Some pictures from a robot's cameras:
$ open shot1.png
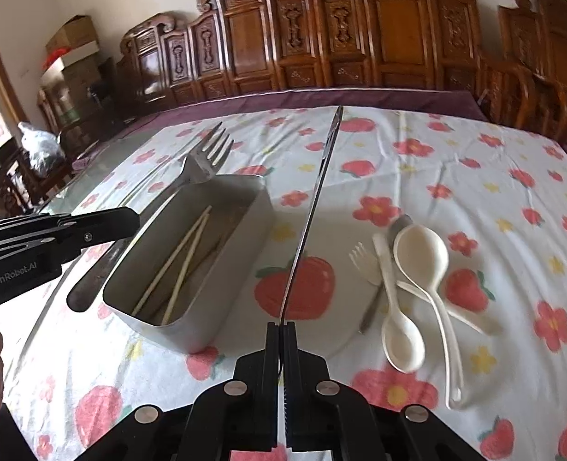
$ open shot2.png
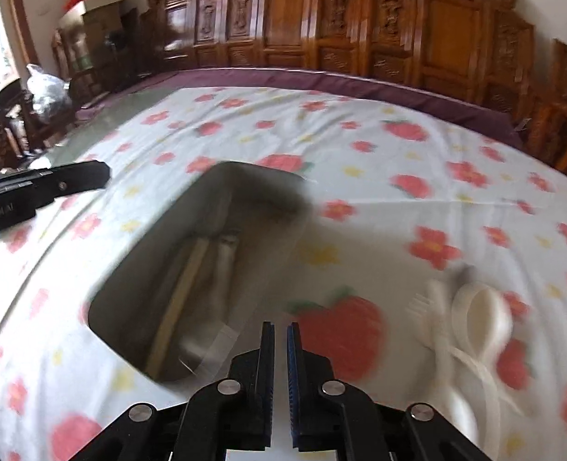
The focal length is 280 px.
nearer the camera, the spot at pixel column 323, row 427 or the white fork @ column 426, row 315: spot at pixel column 323, row 427
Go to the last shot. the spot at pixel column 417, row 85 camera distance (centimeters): 94.9
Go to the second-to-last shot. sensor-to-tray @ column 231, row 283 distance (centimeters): 26.6
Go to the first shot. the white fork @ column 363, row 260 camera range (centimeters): 28.0
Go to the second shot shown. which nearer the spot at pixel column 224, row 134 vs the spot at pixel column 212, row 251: spot at pixel column 212, row 251
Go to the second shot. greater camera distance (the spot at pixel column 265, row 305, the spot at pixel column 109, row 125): spot at pixel column 109, row 125
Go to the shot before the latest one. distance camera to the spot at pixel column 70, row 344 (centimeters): 27.0
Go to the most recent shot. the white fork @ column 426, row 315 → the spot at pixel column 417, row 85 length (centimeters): 107.4
